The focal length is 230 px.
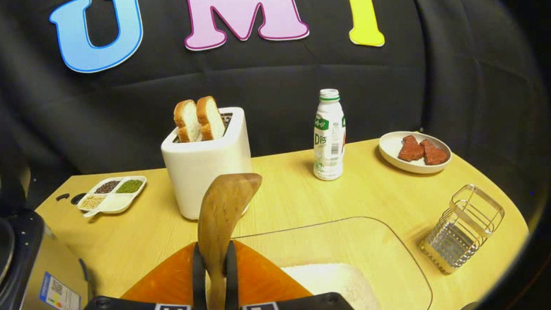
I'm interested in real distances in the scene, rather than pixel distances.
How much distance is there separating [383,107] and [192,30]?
718 millimetres

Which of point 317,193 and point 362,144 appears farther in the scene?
point 362,144

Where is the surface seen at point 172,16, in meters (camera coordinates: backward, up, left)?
(-0.467, 0.436, 0.255)

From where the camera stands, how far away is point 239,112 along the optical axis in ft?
1.535

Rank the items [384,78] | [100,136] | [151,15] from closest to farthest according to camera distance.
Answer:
[151,15] < [100,136] < [384,78]

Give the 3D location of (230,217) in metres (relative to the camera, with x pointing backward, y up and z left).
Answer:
(-0.112, -0.037, 0.022)

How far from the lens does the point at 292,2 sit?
1.782 ft

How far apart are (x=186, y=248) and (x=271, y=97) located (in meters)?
0.594

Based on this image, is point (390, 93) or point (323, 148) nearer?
point (323, 148)

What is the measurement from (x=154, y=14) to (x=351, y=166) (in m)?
0.694

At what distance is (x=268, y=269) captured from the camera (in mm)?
107

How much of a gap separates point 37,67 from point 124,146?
0.442 meters

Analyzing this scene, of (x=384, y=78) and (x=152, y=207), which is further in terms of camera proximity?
(x=384, y=78)

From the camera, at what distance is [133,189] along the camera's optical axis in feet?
1.452

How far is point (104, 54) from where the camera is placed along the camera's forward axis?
1.446 feet

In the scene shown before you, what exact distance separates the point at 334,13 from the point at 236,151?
630 mm

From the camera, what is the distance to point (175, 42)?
0.505 m

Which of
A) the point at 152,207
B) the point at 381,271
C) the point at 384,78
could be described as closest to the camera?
the point at 381,271

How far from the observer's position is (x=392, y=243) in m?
0.301

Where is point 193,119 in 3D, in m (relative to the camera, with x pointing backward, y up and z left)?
(-0.340, 0.065, 0.129)

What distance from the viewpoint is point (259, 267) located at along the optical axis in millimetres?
109

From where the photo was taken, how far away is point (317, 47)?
2.050 ft

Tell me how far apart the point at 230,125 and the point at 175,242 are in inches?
9.69
